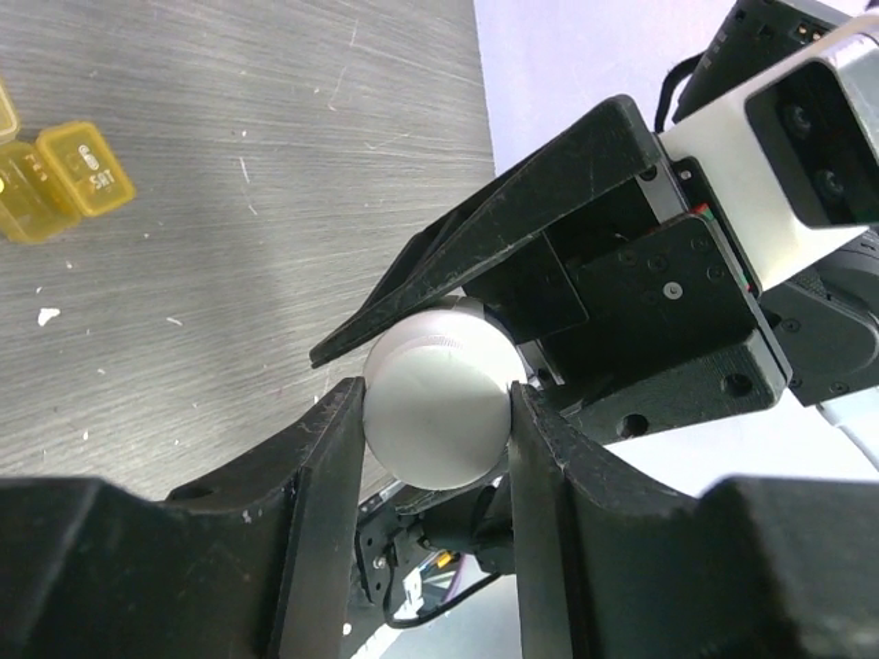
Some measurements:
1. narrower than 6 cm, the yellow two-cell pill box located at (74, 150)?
yes
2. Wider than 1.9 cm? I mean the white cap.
yes
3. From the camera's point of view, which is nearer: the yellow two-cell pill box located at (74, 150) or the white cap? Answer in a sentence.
The white cap sits closer.
